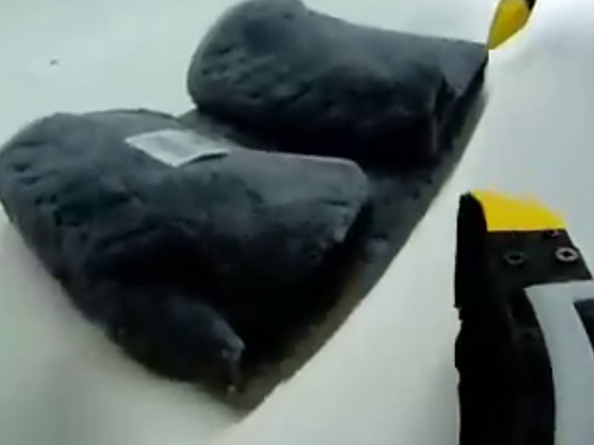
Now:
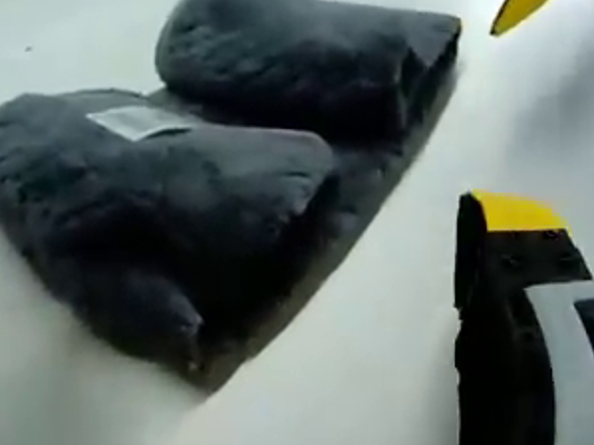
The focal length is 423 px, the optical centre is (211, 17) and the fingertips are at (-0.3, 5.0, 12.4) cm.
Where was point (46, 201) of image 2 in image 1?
[84, 225]
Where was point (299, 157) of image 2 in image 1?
[339, 185]
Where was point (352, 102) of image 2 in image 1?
[388, 129]
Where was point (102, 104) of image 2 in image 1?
[137, 126]
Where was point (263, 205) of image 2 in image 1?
[306, 233]
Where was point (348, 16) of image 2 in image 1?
[377, 41]
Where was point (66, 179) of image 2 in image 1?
[105, 204]
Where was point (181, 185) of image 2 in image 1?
[226, 213]
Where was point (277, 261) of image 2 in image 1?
[314, 285]
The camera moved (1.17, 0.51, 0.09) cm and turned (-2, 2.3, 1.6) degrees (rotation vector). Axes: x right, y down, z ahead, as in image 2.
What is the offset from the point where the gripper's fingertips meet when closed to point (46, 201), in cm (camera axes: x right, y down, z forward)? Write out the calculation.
Same point in image 1: (84, 225)
Lens distortion: too large to triangulate
Depth by eye ≈ 14.1 cm
Right of the camera ≈ -6.3 cm
Down from the camera ≈ 7.0 cm
From the fingertips = (right, down, depth) - fingertips = (-6.3, 7.0, 14.1) - (-0.3, 5.0, 12.4) = (-6.0, 2.0, 1.7) cm
Is that point where the fingertips would close? no
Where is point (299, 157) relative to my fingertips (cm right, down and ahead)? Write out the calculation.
Same point in image 1: (339, 185)
Lens distortion: too large to triangulate
Depth by eye ≈ 16.0 cm
Right of the camera ≈ 3.5 cm
Down from the camera ≈ 5.6 cm
From the fingertips = (right, down, depth) - fingertips = (3.5, 5.6, 16.0) - (-0.3, 5.0, 12.4) = (3.8, 0.6, 3.6) cm
Is that point where the fingertips would close? no
